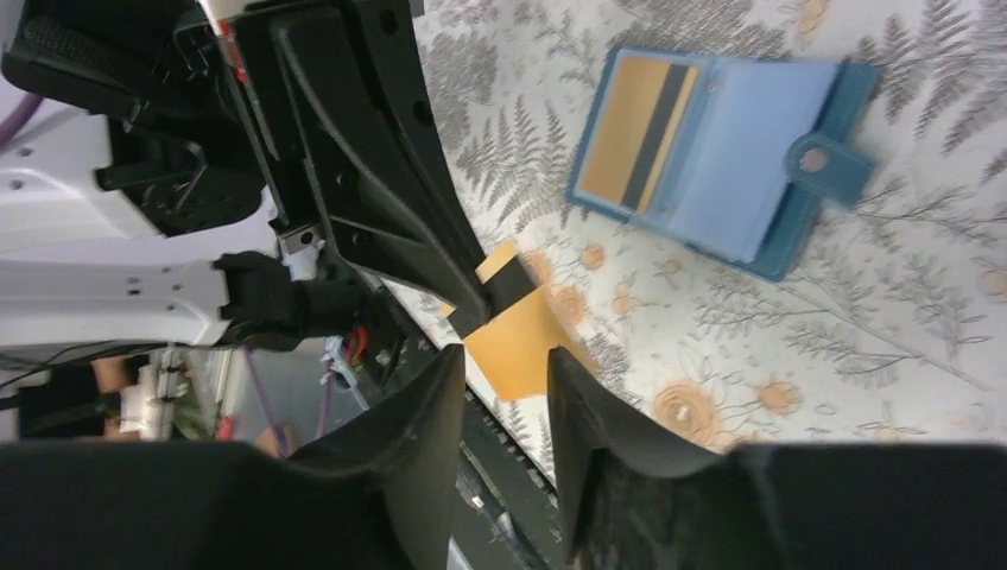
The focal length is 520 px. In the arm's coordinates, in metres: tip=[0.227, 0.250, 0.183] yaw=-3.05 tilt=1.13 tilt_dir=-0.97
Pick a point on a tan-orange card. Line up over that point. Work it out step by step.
Tan-orange card: pixel (530, 342)
Where the gripper would land: (748, 332)
Gap right in the image ≈ -0.021 m
Gap up in the image ≈ 0.001 m
Image right, in the arm's axes = (cos(yaw), sin(yaw)) = (cos(-3.05), sin(-3.05)) = (-0.996, -0.091)
Image up, in the arm's axes = (-sin(yaw), cos(yaw)) = (0.091, -0.996)
Move = gap right * image right + gap up * image up = -0.021 * (-0.996, -0.091) + 0.001 * (0.091, -0.996) = (0.021, 0.001) m
Goal = tip + move = (0.227, 0.250) + (0.021, 0.001) = (0.248, 0.251) m
Length of the move = sqrt(0.021^2 + 0.001^2) = 0.021 m
Lined up before the move (within 0.02 m)? 0.021 >= 0.02, so no
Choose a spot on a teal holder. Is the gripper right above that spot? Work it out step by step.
Teal holder: pixel (766, 143)
Where the gripper would land: (748, 332)
Gap right in the image ≈ 0.019 m
Gap up in the image ≈ 0.093 m
Image right, in the arm's axes = (cos(yaw), sin(yaw)) = (cos(-3.05), sin(-3.05)) = (-0.996, -0.091)
Image up, in the arm's axes = (-sin(yaw), cos(yaw)) = (0.091, -0.996)
Move = gap right * image right + gap up * image up = 0.019 * (-0.996, -0.091) + 0.093 * (0.091, -0.996) = (-0.010, -0.094) m
Goal = tip + move = (0.227, 0.250) + (-0.010, -0.094) = (0.217, 0.156) m
Length of the move = sqrt((-0.010)^2 + (-0.094)^2) = 0.095 m
Lined up (within 0.02 m)? 0.095 >= 0.02, so no
